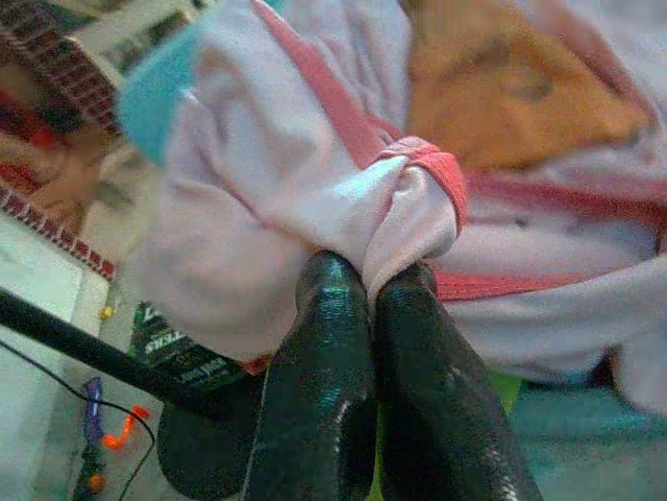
Which one's further back, point column 541, row 119 or point column 371, row 214? Return JSON.
Answer: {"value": "point column 541, row 119"}
Point column 79, row 449 closer than point column 498, row 291? Return JSON.
Answer: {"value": false}
Report the depth value at point column 24, row 230. Use cm. A rough figure will do. Return JSON.
Answer: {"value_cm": 95}
